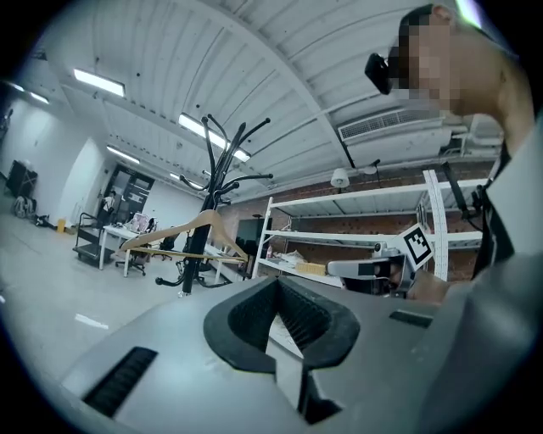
Please report the distance between the lens and pixel 262,166. Give it in feet. Leave out the unit.
9.2
Which lies at a shorter distance from the camera: pixel 387,203 or pixel 247,119?
pixel 387,203
What's the depth to pixel 251,170 (feet)? Leave out the unit.
9.7
Where along the depth axis is pixel 330,187, counting from the camera (feet)? Leave out the unit.
6.9
What distance is pixel 366,240 from the camera at (feet)? Leave out the unit.
3.2
camera to pixel 157,195 distance pls
Give it in feet. Leave out the unit.
12.7
Not the pixel distance, the real one: how far is pixel 247,119 from pixel 387,203 (feet)? Leave out the unit.
7.0
